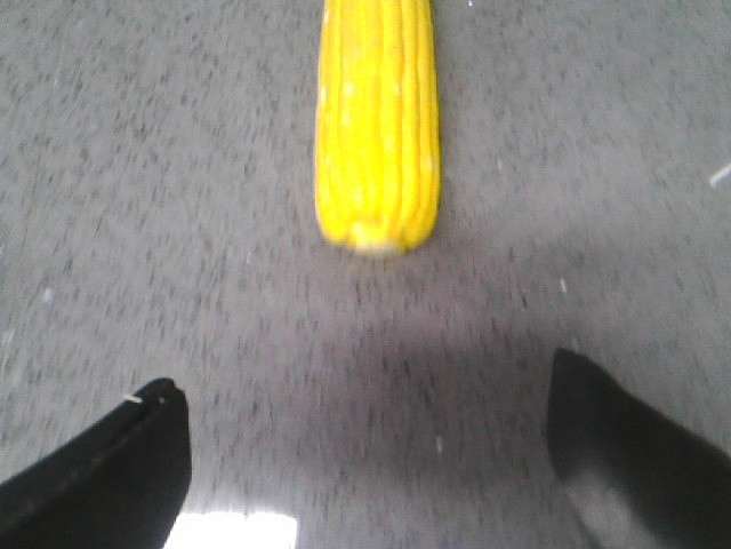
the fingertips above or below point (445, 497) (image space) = above
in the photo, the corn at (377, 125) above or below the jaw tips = above
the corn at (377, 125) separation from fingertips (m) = 0.13
